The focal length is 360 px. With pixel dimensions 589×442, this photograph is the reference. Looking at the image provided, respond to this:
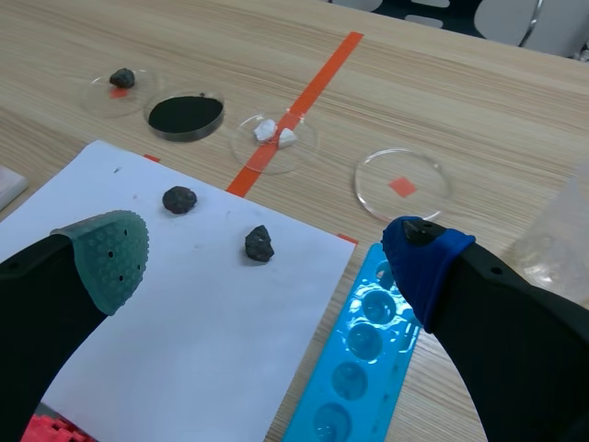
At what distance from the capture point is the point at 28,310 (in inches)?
3.06

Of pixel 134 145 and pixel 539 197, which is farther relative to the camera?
pixel 134 145

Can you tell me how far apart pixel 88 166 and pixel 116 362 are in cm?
20.8

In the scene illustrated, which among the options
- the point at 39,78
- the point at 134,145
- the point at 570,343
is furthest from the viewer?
the point at 39,78

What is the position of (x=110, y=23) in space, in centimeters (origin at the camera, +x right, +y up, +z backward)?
(-27.8, 28.7, -52.2)

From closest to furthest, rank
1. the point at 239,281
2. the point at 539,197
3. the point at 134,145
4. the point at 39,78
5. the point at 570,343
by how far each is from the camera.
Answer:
the point at 570,343 < the point at 239,281 < the point at 539,197 < the point at 134,145 < the point at 39,78

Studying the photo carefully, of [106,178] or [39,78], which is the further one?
[39,78]

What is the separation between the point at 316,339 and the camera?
0.271 meters

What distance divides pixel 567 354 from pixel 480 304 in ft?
0.071

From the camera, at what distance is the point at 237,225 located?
0.327 metres

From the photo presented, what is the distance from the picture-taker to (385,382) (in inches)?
7.35

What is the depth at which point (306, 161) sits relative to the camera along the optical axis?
1.214ft

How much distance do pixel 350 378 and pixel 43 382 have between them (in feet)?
0.477

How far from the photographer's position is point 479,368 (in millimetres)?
84

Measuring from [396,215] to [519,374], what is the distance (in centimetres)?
26.4

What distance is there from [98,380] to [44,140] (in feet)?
0.907

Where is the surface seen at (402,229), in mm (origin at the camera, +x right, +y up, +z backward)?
(32, -3, -112)

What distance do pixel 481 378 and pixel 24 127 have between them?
493mm

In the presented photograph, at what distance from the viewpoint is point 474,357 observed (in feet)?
0.281

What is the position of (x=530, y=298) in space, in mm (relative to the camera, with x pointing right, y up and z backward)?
(45, -16, -69)

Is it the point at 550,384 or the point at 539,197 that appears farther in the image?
the point at 539,197

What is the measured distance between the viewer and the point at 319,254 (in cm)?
31.1

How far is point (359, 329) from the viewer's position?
0.203 metres
